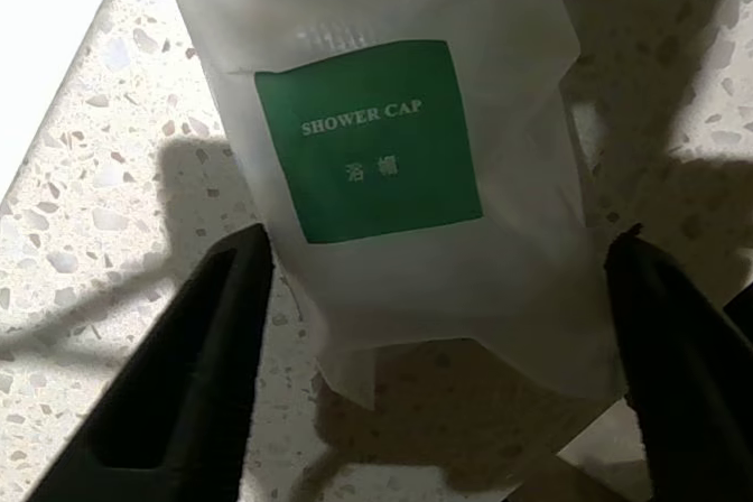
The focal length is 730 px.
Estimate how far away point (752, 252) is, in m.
0.142
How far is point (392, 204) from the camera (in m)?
0.115
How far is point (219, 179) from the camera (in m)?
0.137
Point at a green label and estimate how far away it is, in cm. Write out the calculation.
Position in the image: (363, 111)
Edge pixels: (280, 161), (466, 124)
Size in pixels = √((466 − 280)² + (161 − 124)²) = 190 px
Real size ≈ 3.0 cm
Depth = focal length × real size ÷ size in pixels = 730 × 3.0 ÷ 190 = 11.5 cm
